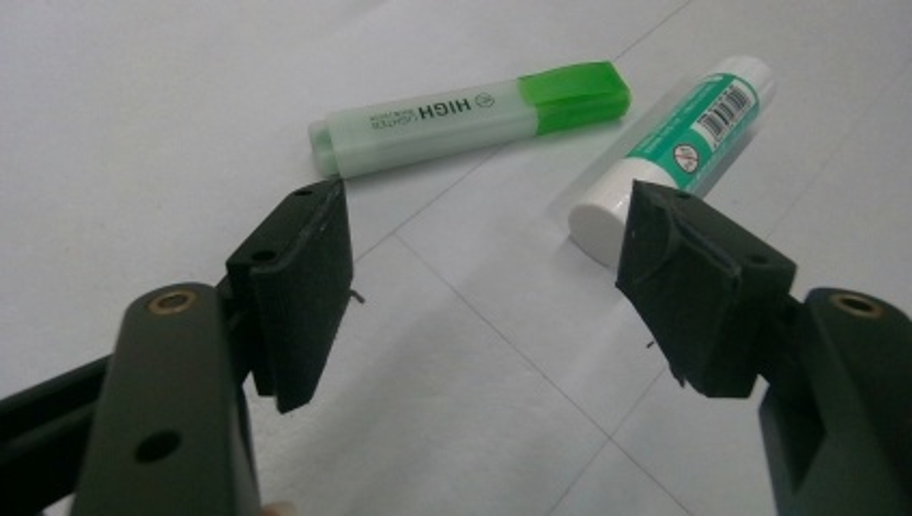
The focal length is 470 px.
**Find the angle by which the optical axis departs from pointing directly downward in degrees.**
28°

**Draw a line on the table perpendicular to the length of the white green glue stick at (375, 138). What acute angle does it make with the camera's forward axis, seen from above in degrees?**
18°

